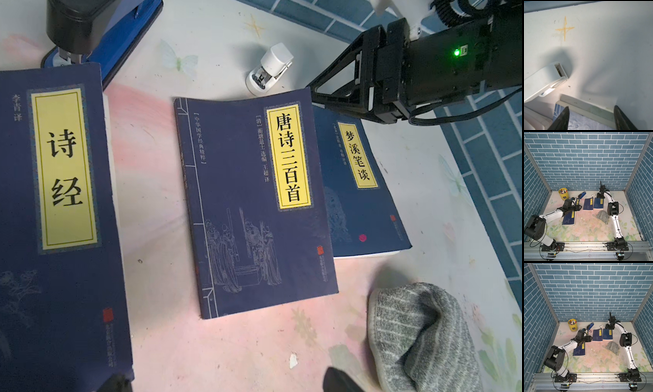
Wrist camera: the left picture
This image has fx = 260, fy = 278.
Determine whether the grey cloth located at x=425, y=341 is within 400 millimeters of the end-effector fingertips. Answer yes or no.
Yes.
